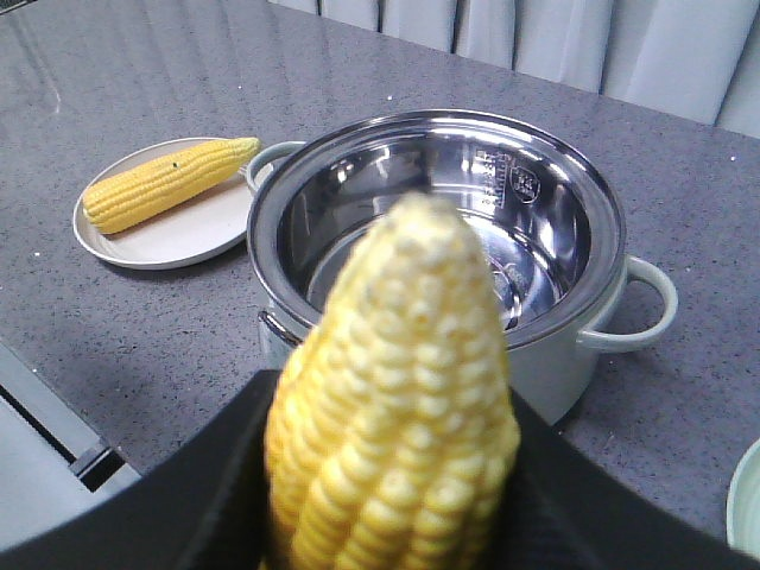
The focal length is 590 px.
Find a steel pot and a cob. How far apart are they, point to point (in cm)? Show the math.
Steel pot: pixel (544, 214), depth ≈ 42.3 cm
Cob: pixel (392, 439), depth ≈ 7.8 cm
Offset in the image plane ≈ 13.0 cm
Depth offset = 42.3 − 7.8 = 34.5 cm
Straight-line distance = √(offset in the image plane² + depth offset²) = √(13.0² + 34.5²) = 36.9 cm
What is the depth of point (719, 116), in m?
0.650
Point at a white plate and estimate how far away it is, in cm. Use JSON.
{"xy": [204, 226], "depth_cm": 58.7}
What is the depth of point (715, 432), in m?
0.395
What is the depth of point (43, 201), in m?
0.640
